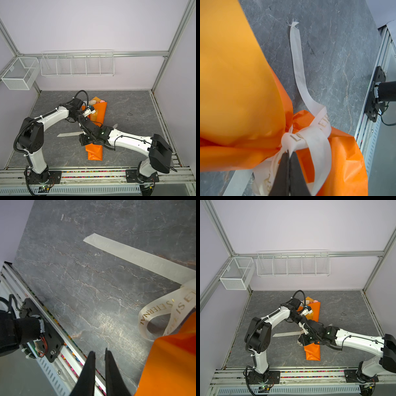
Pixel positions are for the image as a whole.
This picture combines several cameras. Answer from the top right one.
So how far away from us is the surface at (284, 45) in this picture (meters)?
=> Its depth is about 0.206 m.
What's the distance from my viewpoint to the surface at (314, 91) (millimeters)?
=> About 248 mm.
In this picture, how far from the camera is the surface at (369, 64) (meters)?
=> 0.416 m from the camera.
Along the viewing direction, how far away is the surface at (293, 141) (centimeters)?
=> Estimated at 9.7 cm.
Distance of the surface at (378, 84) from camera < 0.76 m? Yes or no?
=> yes
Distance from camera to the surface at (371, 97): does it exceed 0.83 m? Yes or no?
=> no
